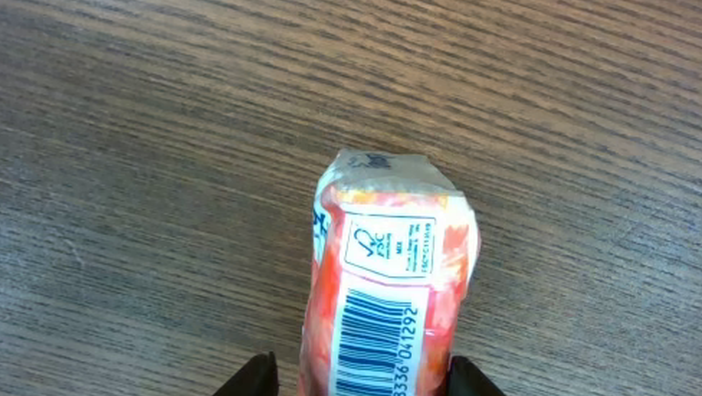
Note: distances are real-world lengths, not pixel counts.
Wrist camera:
Measured point to point, the spot at pixel <176, 242> and the spot at pixel <663, 298> are 0.145 metres apart.
Measured point to point, the spot at pixel <9, 195> and the spot at pixel <202, 282> are 0.060 metres apart.
Measured point to point, the spot at pixel <491, 249> and the spot at pixel <141, 205> are 0.101 metres apart.
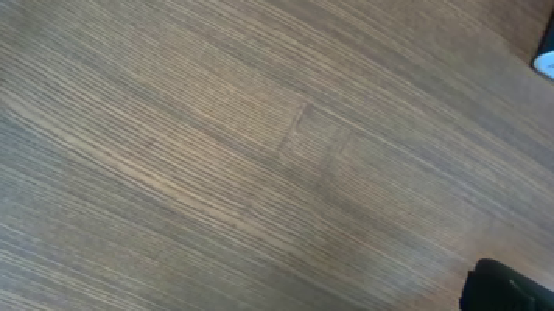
Measured point to point, the spot at pixel <92, 126> and the spot at pixel <455, 229> are 0.262 metres apart.
Measured point to point, the spot at pixel <414, 257> and the spot at pixel <382, 220> are 0.038 metres apart.
Measured point to point, the spot at pixel <215, 8> and the spot at pixel <151, 75> are 0.059 metres apart.
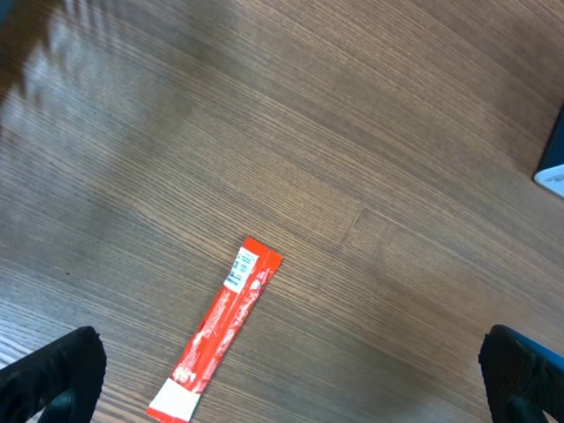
Measured point to point, the spot at pixel <530, 223> and the spot at pixel <206, 319> are 0.319 metres apart.
Measured point to point, the spot at pixel <525, 39> and the spot at pixel <93, 169> are 0.413 metres apart.
Measured point to point, the spot at pixel <362, 274> and the spot at pixel <528, 71> are 0.261 metres apart.
